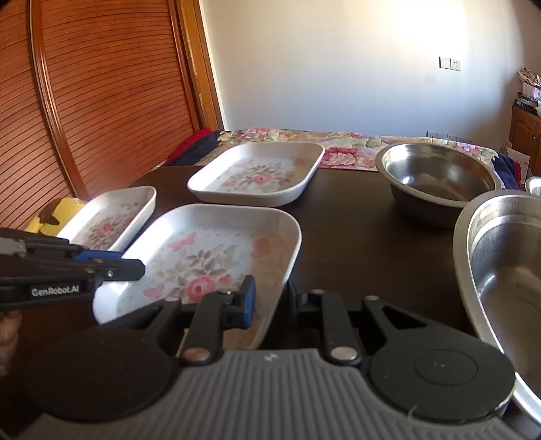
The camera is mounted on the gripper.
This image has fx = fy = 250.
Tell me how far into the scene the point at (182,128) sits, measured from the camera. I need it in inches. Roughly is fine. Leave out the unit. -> 43
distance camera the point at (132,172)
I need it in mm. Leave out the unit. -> 877
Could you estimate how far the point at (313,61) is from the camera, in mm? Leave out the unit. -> 1586
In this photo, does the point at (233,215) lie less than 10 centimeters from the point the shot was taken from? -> no
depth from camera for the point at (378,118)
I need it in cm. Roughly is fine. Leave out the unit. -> 166
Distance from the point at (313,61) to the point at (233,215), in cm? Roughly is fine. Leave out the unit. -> 186
